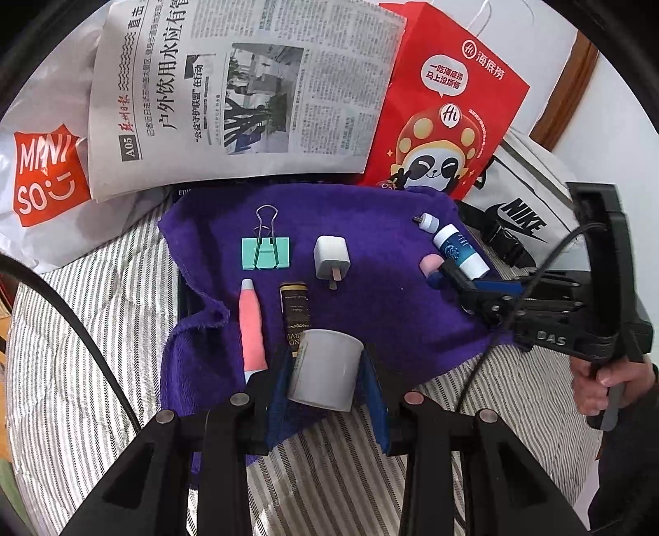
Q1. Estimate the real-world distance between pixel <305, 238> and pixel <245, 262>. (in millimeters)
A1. 70 mm

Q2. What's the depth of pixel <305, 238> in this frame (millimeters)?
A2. 250 mm

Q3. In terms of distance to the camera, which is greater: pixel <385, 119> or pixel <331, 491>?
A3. Pixel <385, 119>

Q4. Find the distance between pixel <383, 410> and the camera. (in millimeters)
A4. 72 mm

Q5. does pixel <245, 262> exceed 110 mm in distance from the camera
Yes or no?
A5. Yes

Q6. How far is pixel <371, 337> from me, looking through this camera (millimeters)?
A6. 205 mm

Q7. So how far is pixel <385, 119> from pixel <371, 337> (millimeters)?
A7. 224 mm

